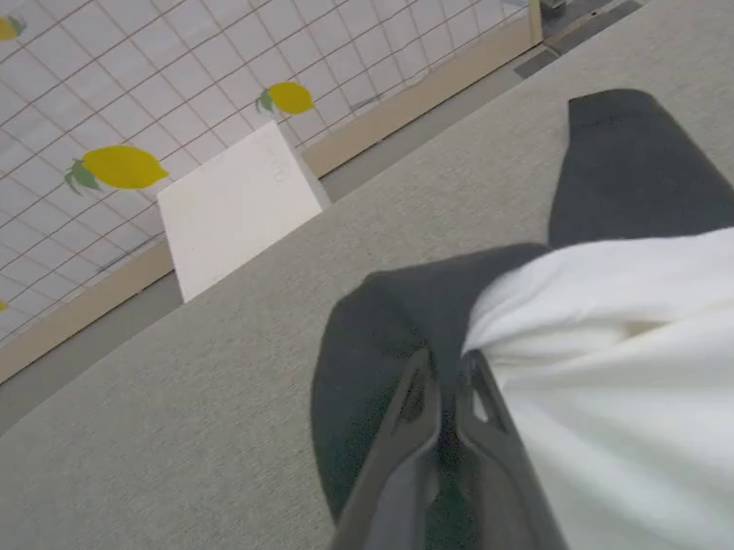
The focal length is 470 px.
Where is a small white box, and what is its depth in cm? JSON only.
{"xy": [235, 205], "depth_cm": 68.8}
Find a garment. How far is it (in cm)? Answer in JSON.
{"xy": [633, 123], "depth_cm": 26.0}
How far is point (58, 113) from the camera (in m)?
0.601
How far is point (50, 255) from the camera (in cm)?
74.0
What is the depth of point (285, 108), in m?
0.740
